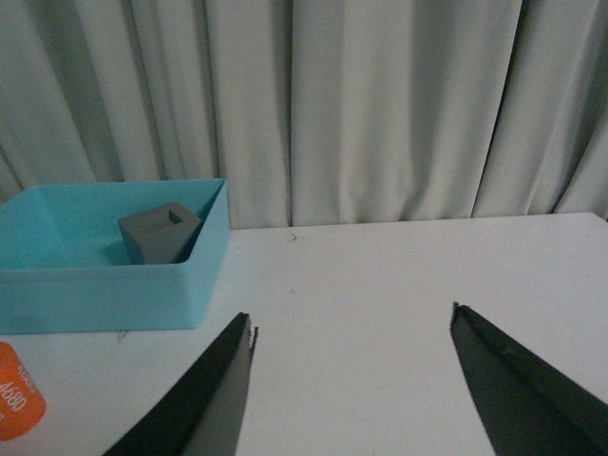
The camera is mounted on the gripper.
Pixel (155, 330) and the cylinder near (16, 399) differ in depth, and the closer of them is the cylinder near (16, 399).
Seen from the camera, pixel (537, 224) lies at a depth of 0.65 m.
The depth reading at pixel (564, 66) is 0.52 m.
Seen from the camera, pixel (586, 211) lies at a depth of 0.68 m.
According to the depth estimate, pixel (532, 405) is 0.07 m from the camera.
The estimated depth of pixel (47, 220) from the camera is 0.61 m.
